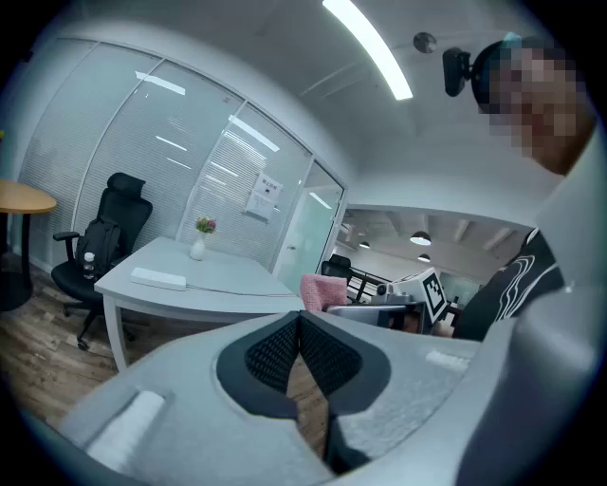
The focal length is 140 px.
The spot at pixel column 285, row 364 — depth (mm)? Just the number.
79
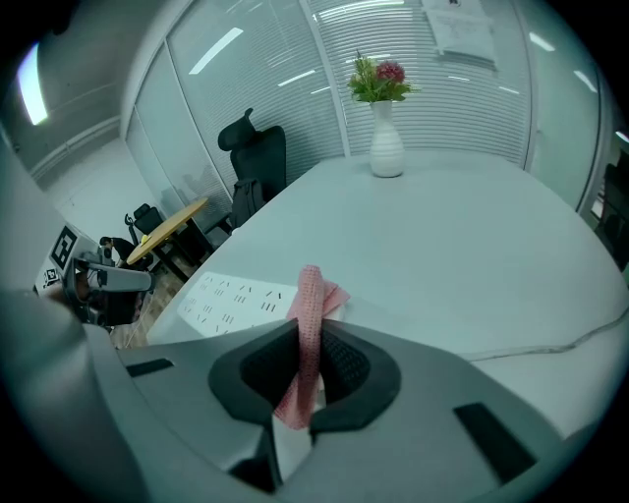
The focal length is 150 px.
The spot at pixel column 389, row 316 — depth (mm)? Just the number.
125
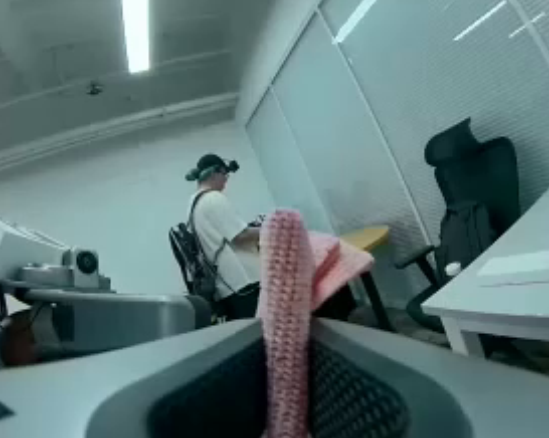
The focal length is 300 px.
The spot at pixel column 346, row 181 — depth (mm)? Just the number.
2489
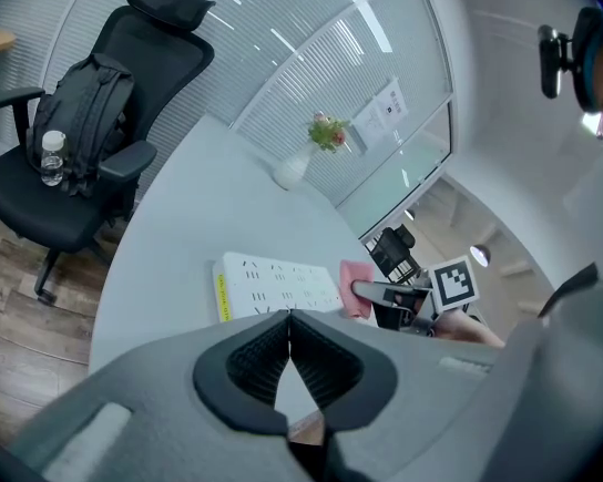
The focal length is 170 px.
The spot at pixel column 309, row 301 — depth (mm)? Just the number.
219
